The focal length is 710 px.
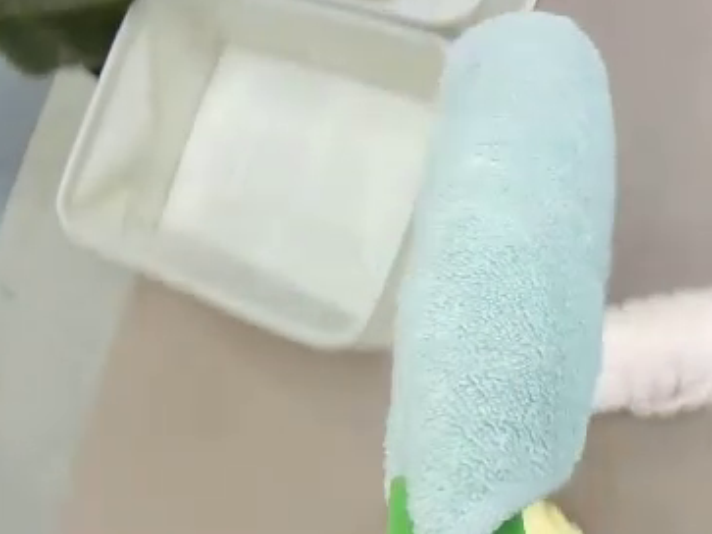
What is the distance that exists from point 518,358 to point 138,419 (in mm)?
604

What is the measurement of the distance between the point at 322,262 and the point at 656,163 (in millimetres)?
297

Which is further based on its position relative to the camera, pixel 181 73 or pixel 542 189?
pixel 181 73

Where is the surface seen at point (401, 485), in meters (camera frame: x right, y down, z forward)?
(0.008, 0.041, 0.129)

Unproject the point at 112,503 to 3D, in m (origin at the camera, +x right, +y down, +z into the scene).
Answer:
(-0.250, 0.237, 0.667)

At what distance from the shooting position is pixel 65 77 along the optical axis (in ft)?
6.001

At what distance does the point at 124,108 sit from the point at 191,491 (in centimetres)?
35.7

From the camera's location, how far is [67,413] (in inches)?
67.71

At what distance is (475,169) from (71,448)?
1.815 meters

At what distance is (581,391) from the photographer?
0.128m

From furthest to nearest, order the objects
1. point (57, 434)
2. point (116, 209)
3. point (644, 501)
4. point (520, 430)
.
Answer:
point (57, 434) → point (116, 209) → point (644, 501) → point (520, 430)

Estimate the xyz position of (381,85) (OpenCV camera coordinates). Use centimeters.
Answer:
(2.2, -16.0, 61.2)

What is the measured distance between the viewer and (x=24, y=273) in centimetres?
179.9

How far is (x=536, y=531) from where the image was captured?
19.33 inches

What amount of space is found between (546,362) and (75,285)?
1787mm

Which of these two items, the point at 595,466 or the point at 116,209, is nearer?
the point at 595,466

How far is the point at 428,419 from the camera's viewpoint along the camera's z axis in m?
0.127

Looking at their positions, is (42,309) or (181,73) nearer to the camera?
(181,73)

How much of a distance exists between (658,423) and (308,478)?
1.003ft

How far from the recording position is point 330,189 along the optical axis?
62.1 centimetres

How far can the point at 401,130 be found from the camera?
0.607 m

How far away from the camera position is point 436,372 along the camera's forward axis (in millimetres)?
130

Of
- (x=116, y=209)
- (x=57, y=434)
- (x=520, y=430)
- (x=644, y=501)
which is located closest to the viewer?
(x=520, y=430)
